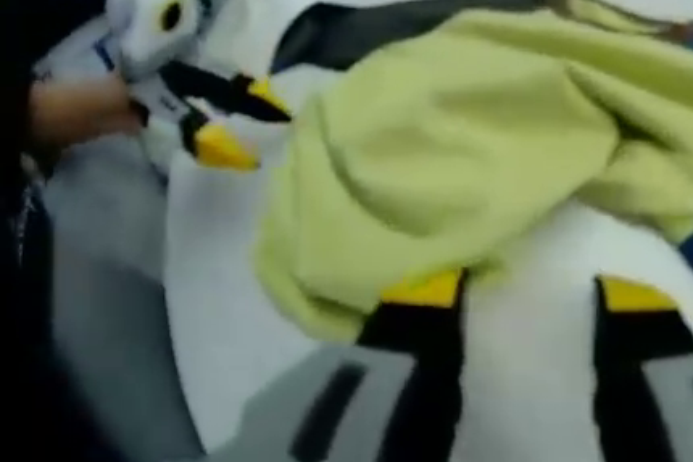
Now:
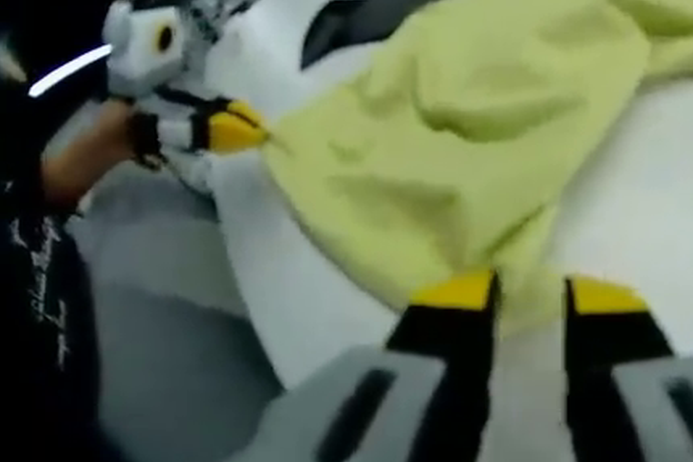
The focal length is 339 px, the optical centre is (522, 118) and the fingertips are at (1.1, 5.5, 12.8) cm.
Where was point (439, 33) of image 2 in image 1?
[390, 79]
